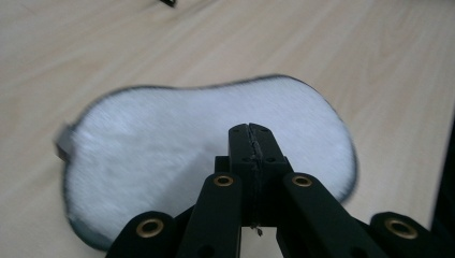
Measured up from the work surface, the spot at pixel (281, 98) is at 0.0 cm.
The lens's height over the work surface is 13.8 cm.
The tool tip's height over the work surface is 3.7 cm.
